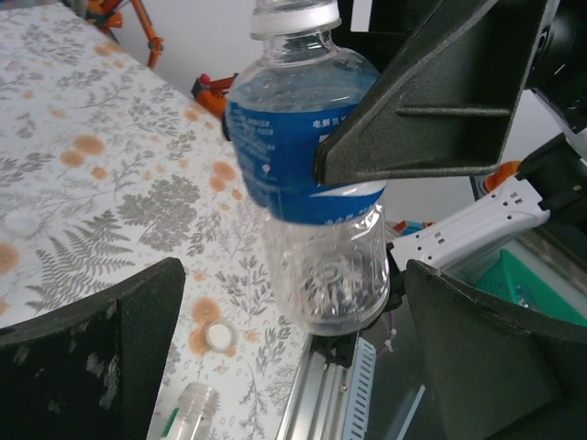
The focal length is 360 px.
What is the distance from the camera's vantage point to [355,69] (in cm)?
12.3

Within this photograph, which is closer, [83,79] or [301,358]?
[301,358]

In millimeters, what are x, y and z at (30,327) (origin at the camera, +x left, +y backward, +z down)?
(58, -79, 24)

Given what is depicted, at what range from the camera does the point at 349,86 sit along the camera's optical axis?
0.389 feet

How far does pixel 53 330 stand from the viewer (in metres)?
0.076

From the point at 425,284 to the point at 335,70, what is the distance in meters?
0.079

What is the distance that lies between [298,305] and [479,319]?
0.304ft

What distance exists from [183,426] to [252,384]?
10.4cm

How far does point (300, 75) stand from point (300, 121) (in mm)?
16

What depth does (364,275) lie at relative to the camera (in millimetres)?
163

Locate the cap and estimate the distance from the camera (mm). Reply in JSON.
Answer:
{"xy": [218, 336], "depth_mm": 457}

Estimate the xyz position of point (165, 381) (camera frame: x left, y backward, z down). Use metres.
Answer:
(0.138, -0.395, 0.178)

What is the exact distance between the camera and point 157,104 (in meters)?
0.668

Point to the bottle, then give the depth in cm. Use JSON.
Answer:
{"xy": [303, 165], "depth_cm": 12.3}

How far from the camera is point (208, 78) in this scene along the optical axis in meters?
0.776

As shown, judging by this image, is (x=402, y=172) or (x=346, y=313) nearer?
(x=402, y=172)

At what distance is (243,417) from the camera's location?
16.40 inches

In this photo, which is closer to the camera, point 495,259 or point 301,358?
point 301,358

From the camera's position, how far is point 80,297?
39.8 centimetres
